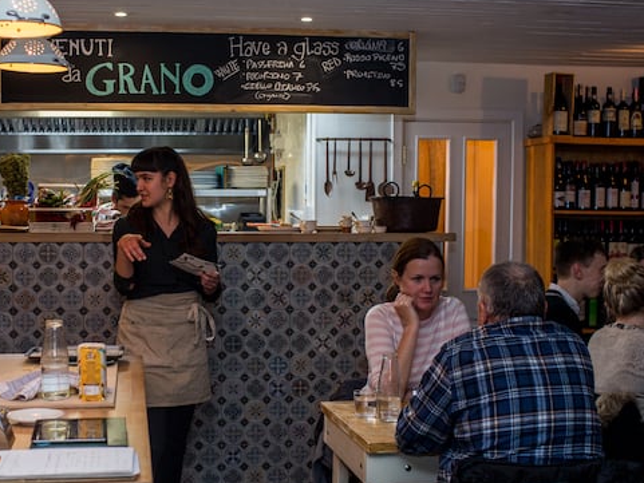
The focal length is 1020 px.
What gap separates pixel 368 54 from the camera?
620cm

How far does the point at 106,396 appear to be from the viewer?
10.0ft

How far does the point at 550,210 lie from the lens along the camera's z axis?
7.13 metres

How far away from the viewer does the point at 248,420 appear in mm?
5176

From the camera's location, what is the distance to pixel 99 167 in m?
9.78

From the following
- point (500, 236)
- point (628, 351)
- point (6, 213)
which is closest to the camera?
point (628, 351)

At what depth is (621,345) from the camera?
384cm

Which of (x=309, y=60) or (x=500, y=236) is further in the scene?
(x=500, y=236)

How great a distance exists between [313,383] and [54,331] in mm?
2315

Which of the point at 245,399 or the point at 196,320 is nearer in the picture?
the point at 196,320

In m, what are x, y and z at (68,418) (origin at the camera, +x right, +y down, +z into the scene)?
(-0.69, 0.48, 2.74)

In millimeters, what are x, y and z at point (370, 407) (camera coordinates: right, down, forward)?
(165, 572, 3526)

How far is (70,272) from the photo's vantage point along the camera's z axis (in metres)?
4.98

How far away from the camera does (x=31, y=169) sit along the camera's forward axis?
993 cm

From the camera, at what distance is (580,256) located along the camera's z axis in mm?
4871

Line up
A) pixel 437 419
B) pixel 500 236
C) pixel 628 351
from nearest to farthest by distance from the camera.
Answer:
1. pixel 437 419
2. pixel 628 351
3. pixel 500 236

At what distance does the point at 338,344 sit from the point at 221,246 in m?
0.79

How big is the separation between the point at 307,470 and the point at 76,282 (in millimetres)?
1516

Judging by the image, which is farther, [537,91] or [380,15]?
[537,91]

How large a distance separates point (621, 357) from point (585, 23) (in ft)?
9.09

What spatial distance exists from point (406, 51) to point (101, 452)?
14.4 feet

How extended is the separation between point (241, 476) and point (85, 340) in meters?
1.06

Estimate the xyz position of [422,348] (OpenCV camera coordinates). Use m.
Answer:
(0.38, 0.41, 3.96)
